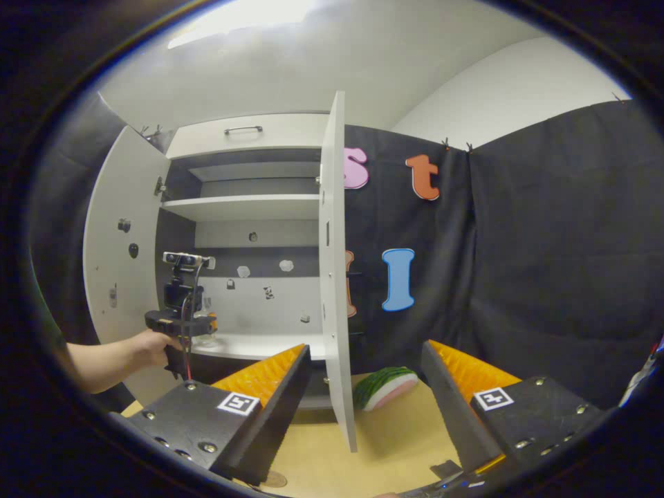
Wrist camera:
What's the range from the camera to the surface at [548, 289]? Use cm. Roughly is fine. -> 56 cm.
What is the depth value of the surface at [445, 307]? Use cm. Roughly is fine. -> 95 cm.
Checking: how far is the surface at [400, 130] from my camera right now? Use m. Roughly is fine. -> 2.07 m.
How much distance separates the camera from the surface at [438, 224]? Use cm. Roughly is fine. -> 99 cm.
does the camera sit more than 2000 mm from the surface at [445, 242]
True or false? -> False.
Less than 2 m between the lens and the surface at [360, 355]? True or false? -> True.
